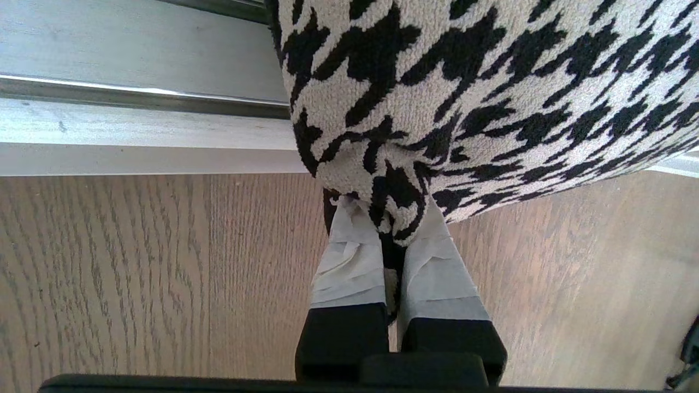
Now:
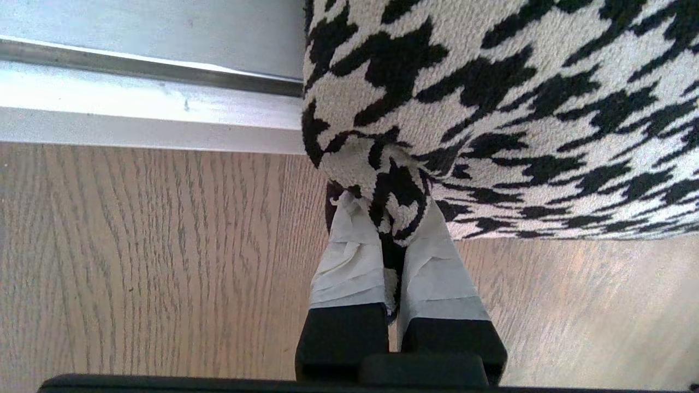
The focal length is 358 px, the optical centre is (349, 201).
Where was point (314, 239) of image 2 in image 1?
[253, 267]
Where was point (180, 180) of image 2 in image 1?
[89, 215]
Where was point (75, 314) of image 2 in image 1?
out of view
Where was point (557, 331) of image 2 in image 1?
[527, 339]
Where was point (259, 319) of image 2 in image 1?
[198, 361]
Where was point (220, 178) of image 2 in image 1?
[136, 209]
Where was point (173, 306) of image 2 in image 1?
[93, 357]
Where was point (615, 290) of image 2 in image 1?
[577, 291]
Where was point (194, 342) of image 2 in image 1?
out of view
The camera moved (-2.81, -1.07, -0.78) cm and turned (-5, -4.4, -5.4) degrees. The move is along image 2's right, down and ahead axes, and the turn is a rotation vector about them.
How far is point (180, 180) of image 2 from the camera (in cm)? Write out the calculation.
In image 1: (89, 215)
Lens distortion: small
Without the rotation = (89, 215) rotated by (5, 4.4, 5.4) degrees = (129, 162)
Shift in x = 129 - 180 = -51 px
Pixels from centre = 129 - 349 = -220 px
Depth = (focal length · move right - pixels from centre · move ahead) / shift = (358 · (-2.81) - (-220) · (-0.78)) / (-51) = (-1005.98 - 171.6) / (-51) = -1177.58 / (-51) = 23.1 cm
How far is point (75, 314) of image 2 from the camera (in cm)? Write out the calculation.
In image 1: out of view, so can't triangulate
Estimated depth ≈ 22.7 cm
